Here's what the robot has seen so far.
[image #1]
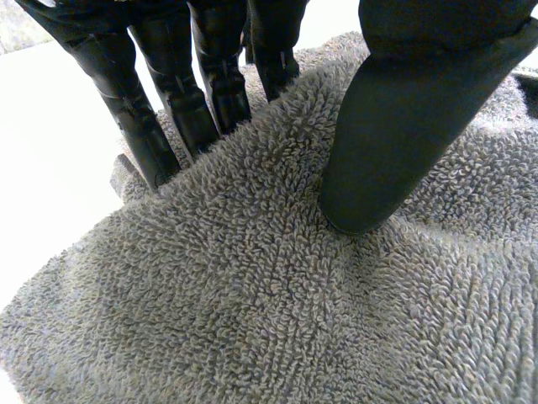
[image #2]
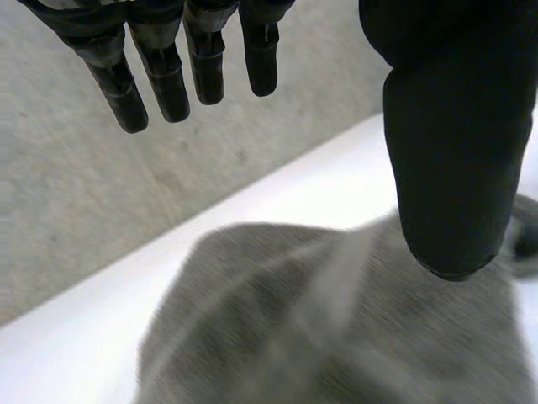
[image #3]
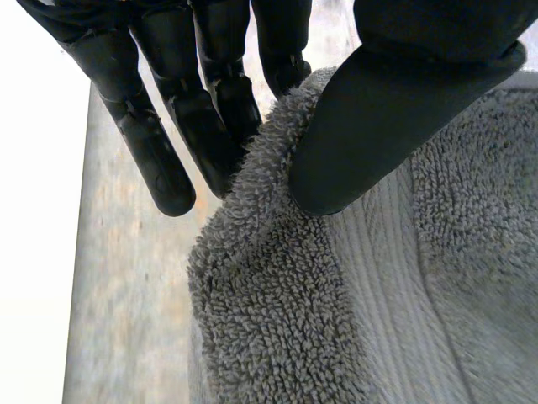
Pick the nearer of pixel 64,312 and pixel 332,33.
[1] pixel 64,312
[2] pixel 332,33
1
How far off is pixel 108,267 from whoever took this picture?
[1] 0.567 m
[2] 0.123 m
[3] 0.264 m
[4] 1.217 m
1
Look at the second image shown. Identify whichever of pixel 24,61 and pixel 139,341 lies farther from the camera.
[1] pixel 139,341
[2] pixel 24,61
2
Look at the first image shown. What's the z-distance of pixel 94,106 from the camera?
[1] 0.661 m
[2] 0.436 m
2
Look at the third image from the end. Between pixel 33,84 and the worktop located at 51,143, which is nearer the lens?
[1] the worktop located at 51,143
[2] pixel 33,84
1
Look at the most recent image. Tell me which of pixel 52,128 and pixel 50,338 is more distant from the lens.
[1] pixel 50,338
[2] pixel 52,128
2
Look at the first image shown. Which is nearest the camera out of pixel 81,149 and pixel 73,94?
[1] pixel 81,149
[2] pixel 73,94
1
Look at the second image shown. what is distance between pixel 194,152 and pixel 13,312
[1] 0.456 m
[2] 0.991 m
1
